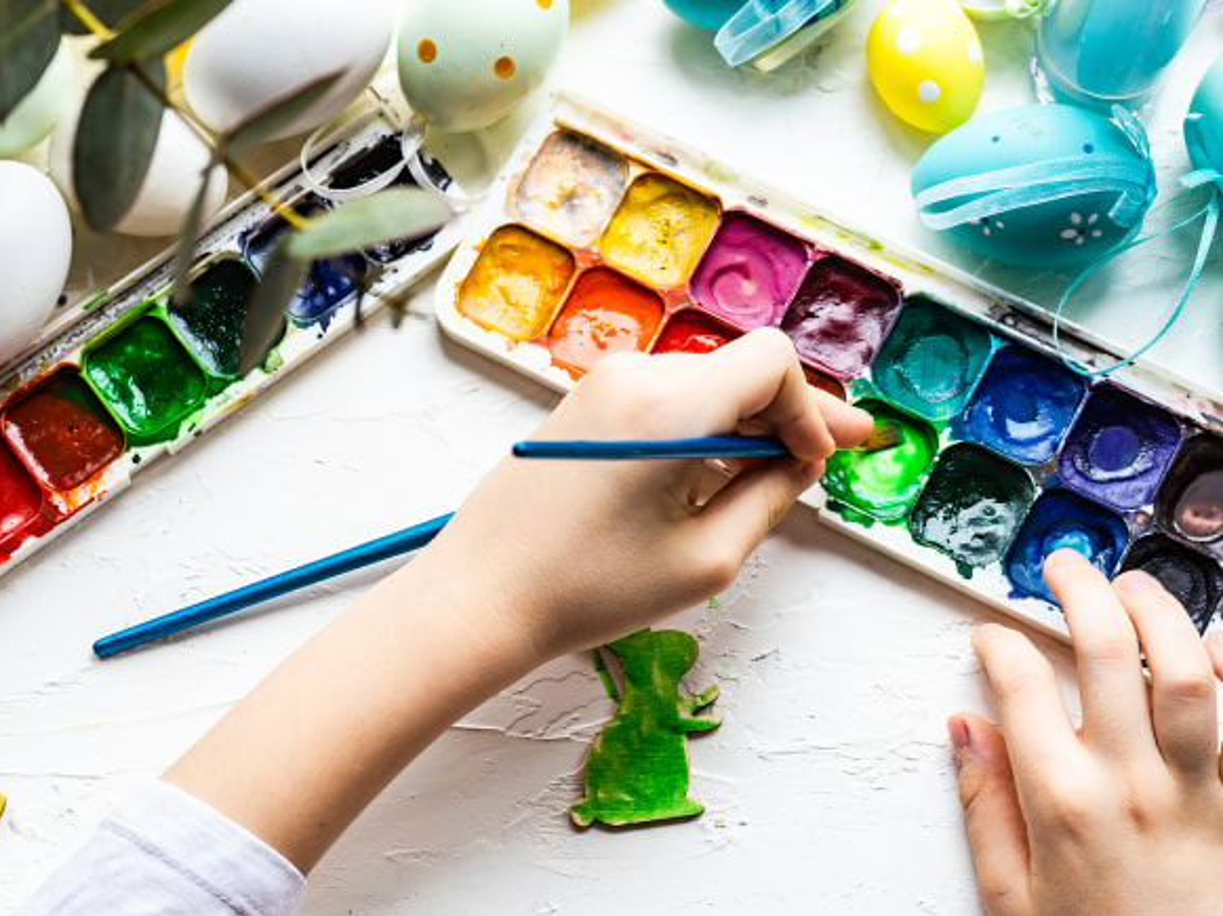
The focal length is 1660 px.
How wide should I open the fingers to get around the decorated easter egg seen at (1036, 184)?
approximately 1.5 inches
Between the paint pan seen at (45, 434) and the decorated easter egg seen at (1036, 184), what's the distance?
approximately 9.9 inches
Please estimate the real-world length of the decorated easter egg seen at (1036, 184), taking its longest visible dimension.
approximately 2.3 inches
